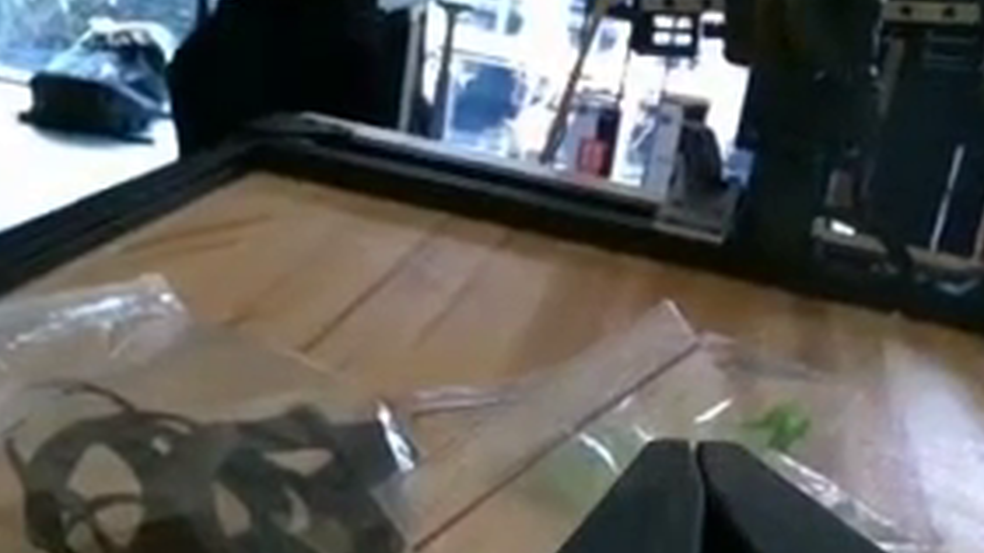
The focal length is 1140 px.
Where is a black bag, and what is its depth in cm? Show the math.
Position in the image: (103, 82)
Opposite edges: (94, 133), (101, 25)
Apparent size = sqrt((101 - 94)^2 + (133 - 25)^2) = 108 px
Real size ≈ 36.2 cm
Distance = focal length * real size / apparent size = 1140 * 36.2 / 108 = 382.1 cm
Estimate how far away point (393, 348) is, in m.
0.544
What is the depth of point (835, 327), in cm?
71.0
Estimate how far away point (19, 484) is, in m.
0.311
